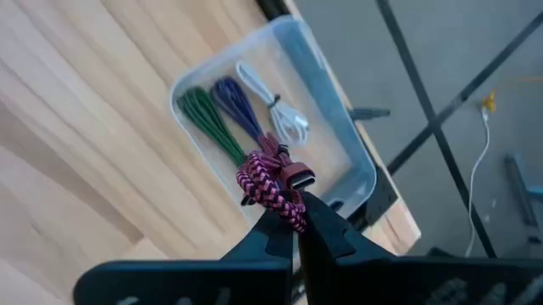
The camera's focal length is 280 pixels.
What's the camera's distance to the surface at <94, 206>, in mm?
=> The surface at <94, 206> sits about 261 mm away.
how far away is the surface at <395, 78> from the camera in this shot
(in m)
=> It's roughly 1.45 m from the lens.
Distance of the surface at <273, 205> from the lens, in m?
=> Depth: 0.08 m.
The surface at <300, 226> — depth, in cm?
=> Depth: 8 cm.
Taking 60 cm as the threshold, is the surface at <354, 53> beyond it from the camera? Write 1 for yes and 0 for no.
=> 1
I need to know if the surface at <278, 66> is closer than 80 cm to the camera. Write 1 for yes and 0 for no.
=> 1
